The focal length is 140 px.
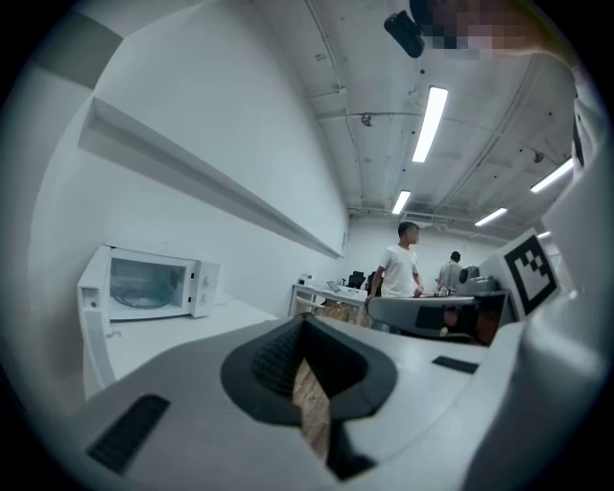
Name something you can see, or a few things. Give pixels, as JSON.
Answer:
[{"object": "microwave", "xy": [153, 284]}]

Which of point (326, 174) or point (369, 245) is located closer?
point (326, 174)

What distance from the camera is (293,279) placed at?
1926 mm

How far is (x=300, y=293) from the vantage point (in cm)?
194.6

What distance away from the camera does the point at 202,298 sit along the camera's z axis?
0.510 meters

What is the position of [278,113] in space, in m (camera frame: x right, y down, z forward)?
(-0.239, -1.137, 0.976)

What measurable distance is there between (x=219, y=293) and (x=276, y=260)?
2.385ft

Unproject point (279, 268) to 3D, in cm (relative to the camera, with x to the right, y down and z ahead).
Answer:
(-30.3, 25.6, 160.7)

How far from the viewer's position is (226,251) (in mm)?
954

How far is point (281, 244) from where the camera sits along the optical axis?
159.9 centimetres

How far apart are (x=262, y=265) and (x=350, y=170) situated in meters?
2.642

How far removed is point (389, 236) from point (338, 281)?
2307 mm

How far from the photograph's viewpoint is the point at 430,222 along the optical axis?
11.995 feet

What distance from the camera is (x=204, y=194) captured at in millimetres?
744

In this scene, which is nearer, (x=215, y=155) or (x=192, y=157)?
(x=192, y=157)

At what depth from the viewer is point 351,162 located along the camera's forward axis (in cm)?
253.1

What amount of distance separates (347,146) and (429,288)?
15.402 feet

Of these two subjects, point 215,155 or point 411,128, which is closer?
point 215,155
